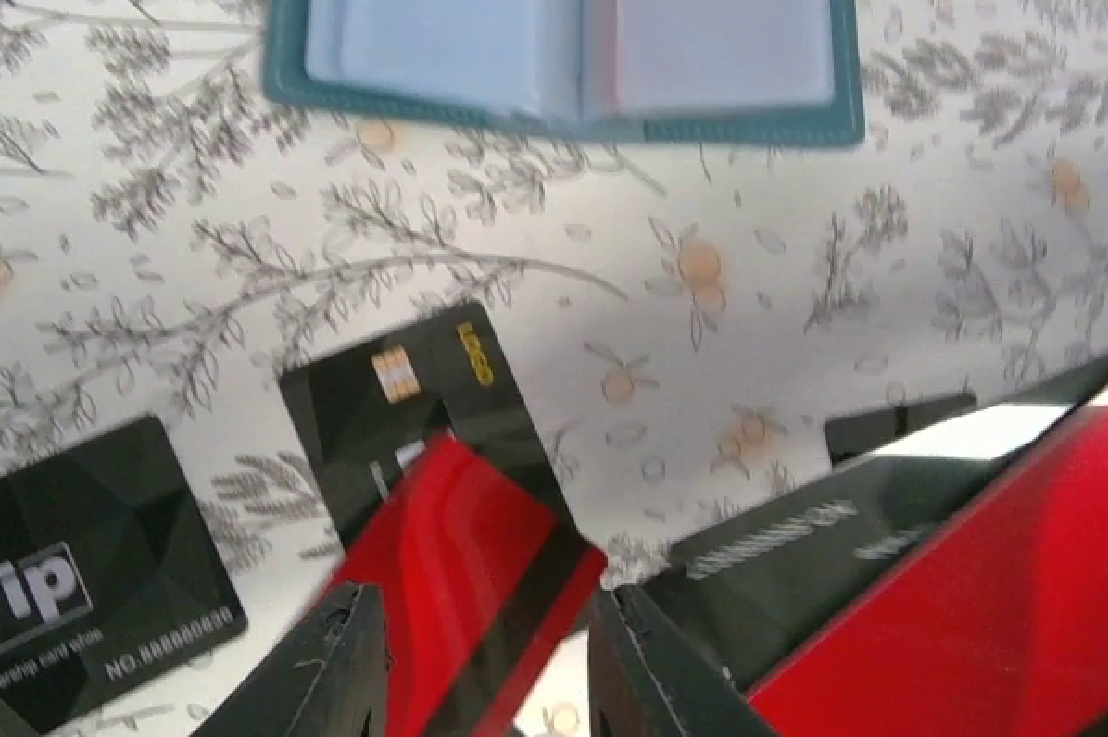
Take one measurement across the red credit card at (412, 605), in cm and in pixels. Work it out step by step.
Physical span ≈ 5.3 cm
Edges: (344, 560), (531, 685)
Apparent span = √((531 - 344)² + (685 - 560)²) = 225 px
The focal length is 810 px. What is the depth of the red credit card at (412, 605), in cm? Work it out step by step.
Depth = focal length · physical span / apparent span = 810 · 5.3 / 225 = 19.1 cm
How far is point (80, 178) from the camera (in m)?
0.186
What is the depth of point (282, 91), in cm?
19.7
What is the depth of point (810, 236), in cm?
23.0
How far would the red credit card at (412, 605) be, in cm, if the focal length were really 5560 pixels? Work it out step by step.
Depth = focal length · physical span / apparent span = 5560 · 5.3 / 225 = 131.0 cm
